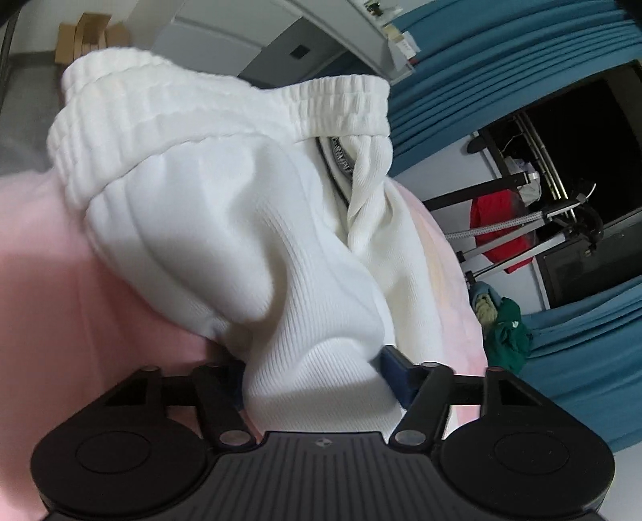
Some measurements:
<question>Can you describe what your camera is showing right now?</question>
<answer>A black gripper is at a bunched-up white ribbed garment on pink bedding, with blue curtains, a dark window and some hanging clothes in a room that appears tilted sideways.</answer>
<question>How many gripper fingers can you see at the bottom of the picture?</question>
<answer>Two</answer>
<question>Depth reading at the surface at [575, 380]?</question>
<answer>~1.30 meters.</answer>
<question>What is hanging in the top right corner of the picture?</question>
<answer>A blue curtain</answer>
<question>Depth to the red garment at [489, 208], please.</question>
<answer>~1.07 meters.</answer>
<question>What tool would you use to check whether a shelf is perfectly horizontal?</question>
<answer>A spirit level</answer>
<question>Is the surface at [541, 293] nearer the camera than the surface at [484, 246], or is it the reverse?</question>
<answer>The surface at [484, 246].</answer>
